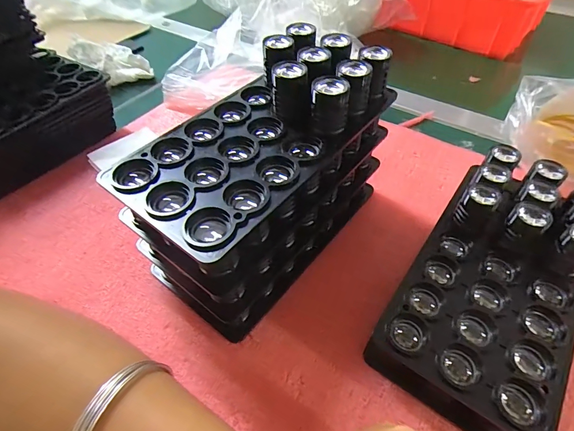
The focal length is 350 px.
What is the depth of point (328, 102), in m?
0.208
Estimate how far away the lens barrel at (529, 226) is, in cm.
24.1
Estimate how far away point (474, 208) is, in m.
0.245
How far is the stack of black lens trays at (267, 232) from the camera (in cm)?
27.1
